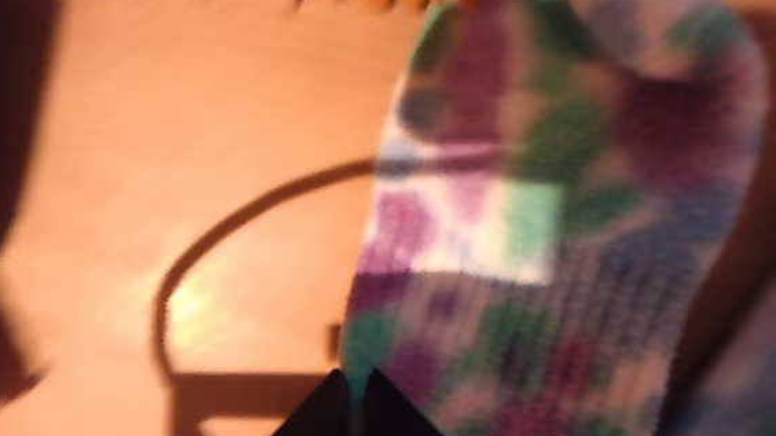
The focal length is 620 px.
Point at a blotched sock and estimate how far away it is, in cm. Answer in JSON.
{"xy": [543, 270], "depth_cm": 13.7}
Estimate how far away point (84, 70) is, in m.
0.149
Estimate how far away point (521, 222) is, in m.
0.138
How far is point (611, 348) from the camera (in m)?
0.138
